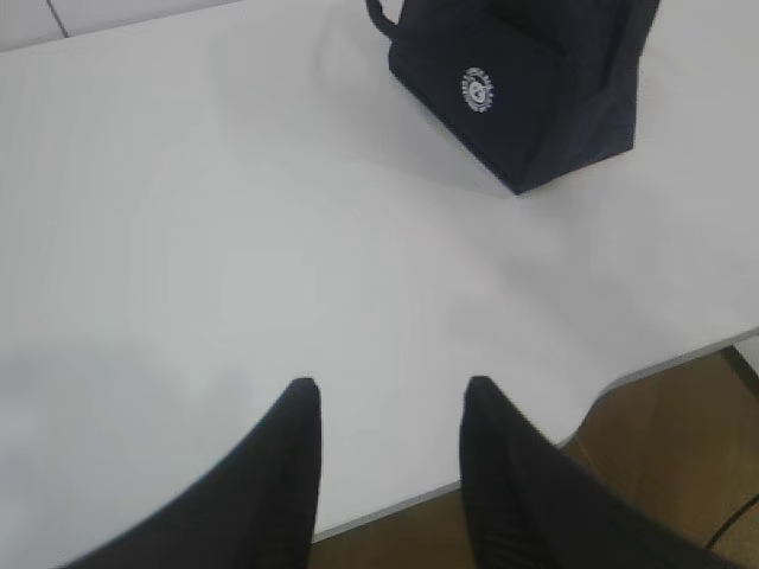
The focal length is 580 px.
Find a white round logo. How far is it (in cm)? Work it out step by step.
Location: (476, 83)
Opposite edges: (477, 68), (477, 112)
Size in the image = 112 - 68 = 44 px
Physical size: about 3.3 cm
Distance = focal length * physical size / size in the image = 580 * 3.3 / 44 = 43.5 cm
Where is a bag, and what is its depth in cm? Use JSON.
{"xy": [530, 80], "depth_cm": 39.9}
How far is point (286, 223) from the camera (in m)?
0.458
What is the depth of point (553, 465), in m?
0.084
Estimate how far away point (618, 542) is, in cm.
6.5
